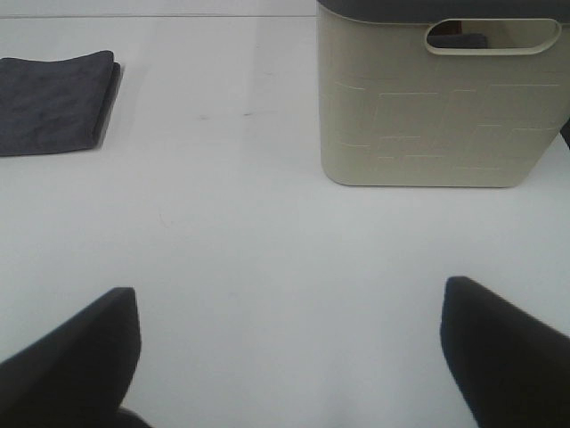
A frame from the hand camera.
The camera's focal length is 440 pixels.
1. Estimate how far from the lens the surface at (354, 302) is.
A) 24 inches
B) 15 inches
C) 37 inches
B
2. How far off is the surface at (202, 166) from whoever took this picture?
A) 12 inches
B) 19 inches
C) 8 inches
B
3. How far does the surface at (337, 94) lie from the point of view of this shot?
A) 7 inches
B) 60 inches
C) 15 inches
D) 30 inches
C
